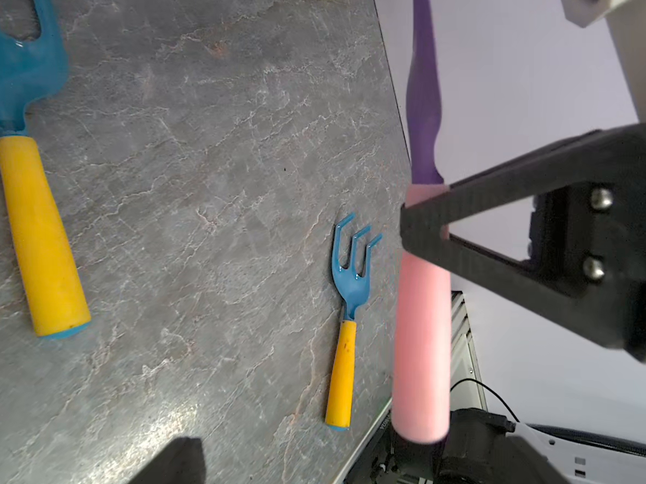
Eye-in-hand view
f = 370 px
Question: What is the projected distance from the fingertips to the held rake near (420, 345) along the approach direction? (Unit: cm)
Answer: I'd say 4.4 cm.

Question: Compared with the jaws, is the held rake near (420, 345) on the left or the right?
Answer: Confirmed: right.

